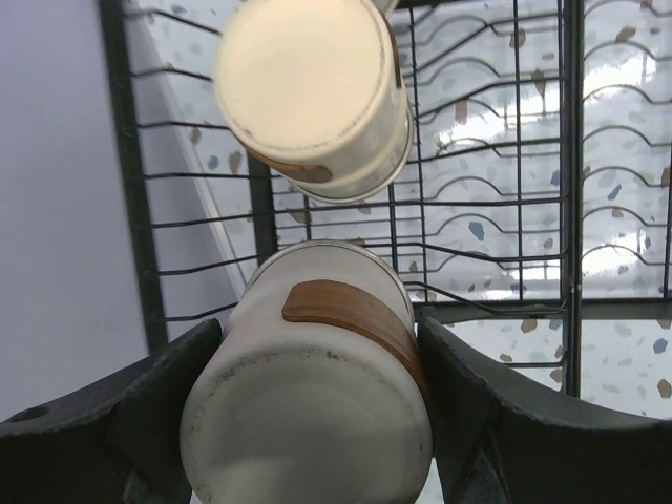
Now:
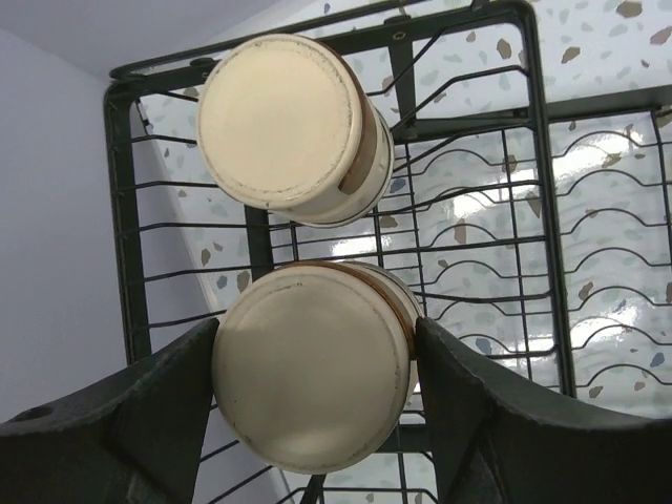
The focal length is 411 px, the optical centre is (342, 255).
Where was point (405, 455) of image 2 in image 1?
hidden
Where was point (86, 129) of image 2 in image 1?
out of view
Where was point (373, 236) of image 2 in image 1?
hidden
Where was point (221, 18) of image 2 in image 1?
out of view
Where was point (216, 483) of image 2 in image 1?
hidden
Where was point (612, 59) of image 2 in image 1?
out of view
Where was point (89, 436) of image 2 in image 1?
on the gripper
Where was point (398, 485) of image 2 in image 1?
hidden
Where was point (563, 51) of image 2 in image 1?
out of view
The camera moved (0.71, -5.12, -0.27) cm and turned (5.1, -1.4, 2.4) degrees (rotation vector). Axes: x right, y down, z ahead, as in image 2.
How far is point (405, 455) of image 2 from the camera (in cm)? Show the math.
Match in image 1: hidden, so can't triangulate
Depth ≈ 42.7 cm
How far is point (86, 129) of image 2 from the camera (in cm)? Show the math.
Match in image 1: out of view, so can't triangulate
Depth ≈ 42.5 cm
